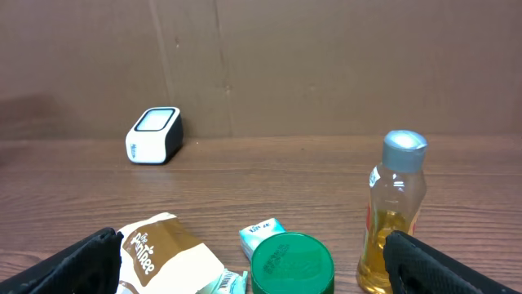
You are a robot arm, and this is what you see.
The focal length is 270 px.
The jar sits 130 mm from the gripper's fingertips.
